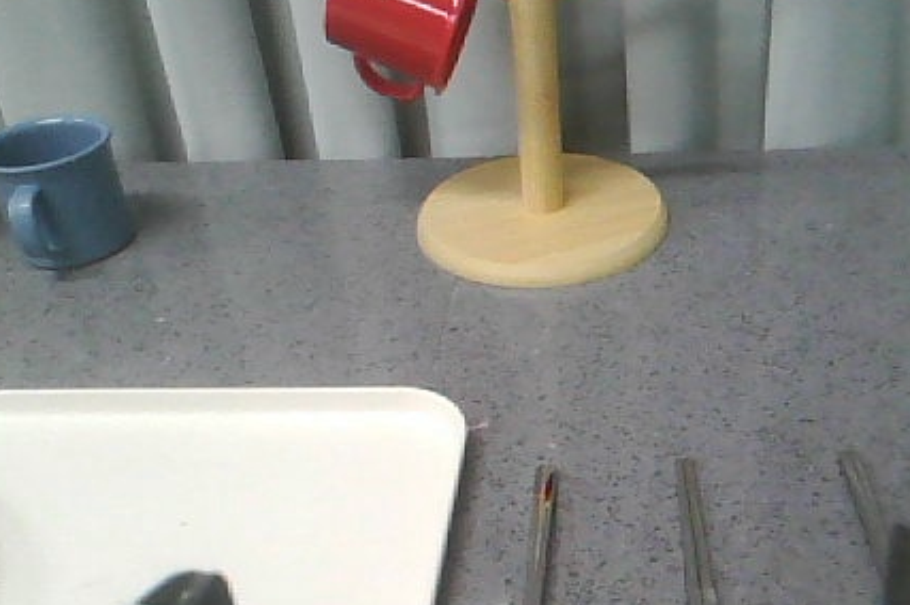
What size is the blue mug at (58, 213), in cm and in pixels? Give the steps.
Actual span ≈ 9.4 cm
Opposite edges: (34, 119), (72, 268)
Span in pixels = √((72 - 34)² + (268 - 119)²) = 154 px
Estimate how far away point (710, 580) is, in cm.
39.3
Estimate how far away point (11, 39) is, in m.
0.690
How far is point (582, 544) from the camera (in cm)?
41.5
